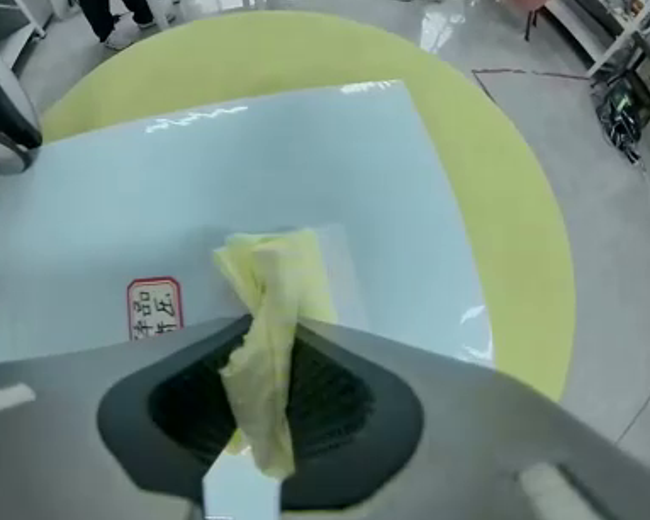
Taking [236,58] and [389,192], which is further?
[236,58]

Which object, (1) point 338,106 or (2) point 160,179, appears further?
(1) point 338,106

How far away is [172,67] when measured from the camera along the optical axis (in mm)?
181

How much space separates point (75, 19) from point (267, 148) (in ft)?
8.880

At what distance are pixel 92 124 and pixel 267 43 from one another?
20.4 cm

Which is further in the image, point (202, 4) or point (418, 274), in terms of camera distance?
point (202, 4)

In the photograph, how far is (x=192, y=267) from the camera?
112 mm

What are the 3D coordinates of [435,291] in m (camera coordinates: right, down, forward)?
(0.054, 0.017, 0.129)

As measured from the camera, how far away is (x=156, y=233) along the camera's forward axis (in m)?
0.111

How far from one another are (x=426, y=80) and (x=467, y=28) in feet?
6.347

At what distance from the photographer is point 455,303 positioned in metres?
0.131

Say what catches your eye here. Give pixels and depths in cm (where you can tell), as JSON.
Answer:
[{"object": "red label", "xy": [153, 305], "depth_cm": 10.7}, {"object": "cloth", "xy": [274, 305]}, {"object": "board", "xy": [243, 187], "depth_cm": 12.0}]

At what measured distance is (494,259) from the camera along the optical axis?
0.660ft

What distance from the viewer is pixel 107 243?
0.106 meters

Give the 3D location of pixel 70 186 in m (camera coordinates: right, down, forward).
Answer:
(-0.152, -0.036, 0.104)

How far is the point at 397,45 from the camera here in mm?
220

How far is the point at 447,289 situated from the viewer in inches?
5.14

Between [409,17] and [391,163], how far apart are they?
1875 millimetres
